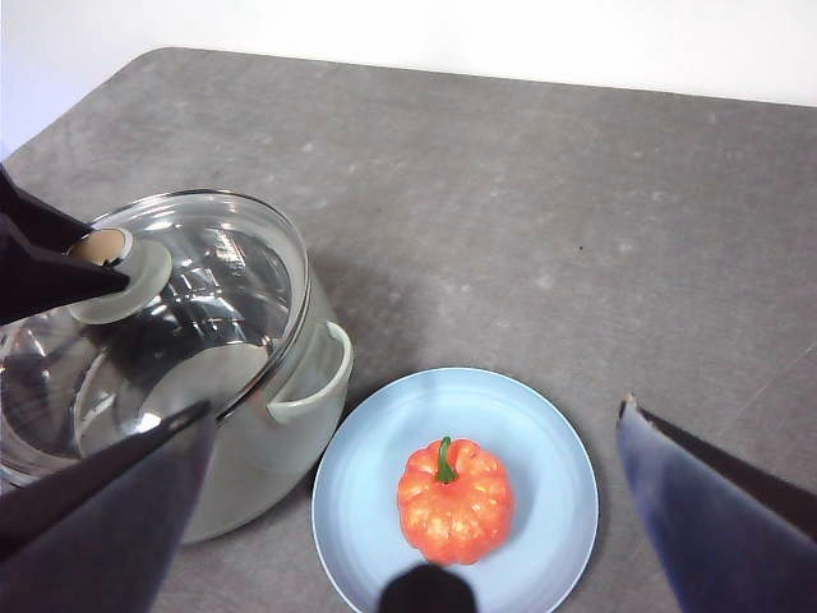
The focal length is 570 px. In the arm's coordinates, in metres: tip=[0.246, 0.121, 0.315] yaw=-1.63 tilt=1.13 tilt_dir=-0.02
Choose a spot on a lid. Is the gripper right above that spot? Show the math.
Lid: at (83, 386)
Where the gripper would land: below the picture
Offset right in the picture: about -0.284 m
Offset up in the picture: about 0.193 m
Picture right, in the arm's axes = (cos(yaw), sin(yaw)) = (cos(-1.63), sin(-1.63)) = (-0.059, -0.998)
Picture up, in the arm's axes = (-sin(yaw), cos(yaw)) = (0.998, -0.059)
Move = offset right * picture right + offset up * picture up = -0.284 * (-0.059, -0.998) + 0.193 * (0.998, -0.059) = (0.209, 0.272) m
Goal = tip + move = (0.246, 0.121) + (0.209, 0.272) = (0.455, 0.393) m
Length of the move = sqrt(0.209^2 + 0.272^2) = 0.343 m
Lined up (within 0.02 m)? 0.343 >= 0.02, so no
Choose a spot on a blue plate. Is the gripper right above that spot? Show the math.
Blue plate: at (487, 408)
Where the gripper would land: below the picture
Offset right in the picture: about 0.032 m
Offset up in the picture: about 0.183 m
Picture right, in the arm's axes = (cos(yaw), sin(yaw)) = (cos(-1.63), sin(-1.63)) = (-0.059, -0.998)
Picture up, in the arm's axes = (-sin(yaw), cos(yaw)) = (0.998, -0.059)
Move = offset right * picture right + offset up * picture up = 0.032 * (-0.059, -0.998) + 0.183 * (0.998, -0.059) = (0.181, -0.043) m
Goal = tip + move = (0.246, 0.121) + (0.181, -0.043) = (0.427, 0.078) m
Length of the move = sqrt(0.181^2 + (-0.043)^2) = 0.186 m
Lined up (within 0.02 m)? 0.186 >= 0.02, so no
